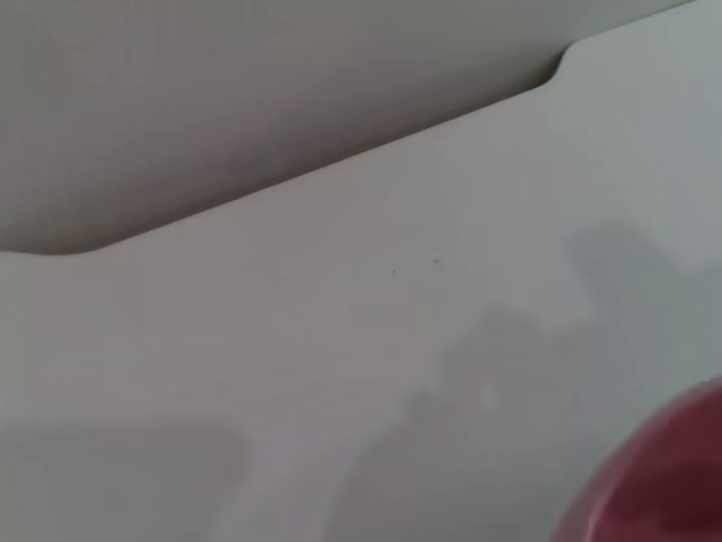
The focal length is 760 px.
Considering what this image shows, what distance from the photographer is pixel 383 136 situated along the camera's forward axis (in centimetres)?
47.2

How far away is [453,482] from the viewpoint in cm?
32.1

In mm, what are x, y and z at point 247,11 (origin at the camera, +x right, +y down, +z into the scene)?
(-50, -113, 337)

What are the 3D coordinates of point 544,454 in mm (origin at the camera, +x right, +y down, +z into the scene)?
(79, 80, 336)

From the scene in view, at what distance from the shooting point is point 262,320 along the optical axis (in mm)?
351

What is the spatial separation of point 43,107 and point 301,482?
0.609 ft

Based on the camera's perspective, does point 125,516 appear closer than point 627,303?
Yes

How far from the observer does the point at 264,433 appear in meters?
0.32

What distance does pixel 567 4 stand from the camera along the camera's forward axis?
18.91 inches

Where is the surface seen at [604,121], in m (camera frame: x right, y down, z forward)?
(0.148, -0.091, 0.478)

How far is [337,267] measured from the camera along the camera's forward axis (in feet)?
1.24

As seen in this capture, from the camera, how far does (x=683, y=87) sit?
51.1 centimetres

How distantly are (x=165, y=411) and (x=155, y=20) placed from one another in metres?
0.16

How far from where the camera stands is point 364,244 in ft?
1.28

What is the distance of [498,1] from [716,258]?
7.27 inches

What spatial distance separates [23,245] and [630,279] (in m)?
0.30

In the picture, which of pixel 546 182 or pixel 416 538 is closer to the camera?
pixel 416 538

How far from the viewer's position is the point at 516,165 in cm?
44.2

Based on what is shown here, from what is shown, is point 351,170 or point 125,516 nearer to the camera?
point 125,516

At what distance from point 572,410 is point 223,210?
19.4 cm

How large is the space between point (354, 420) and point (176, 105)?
16.5 cm
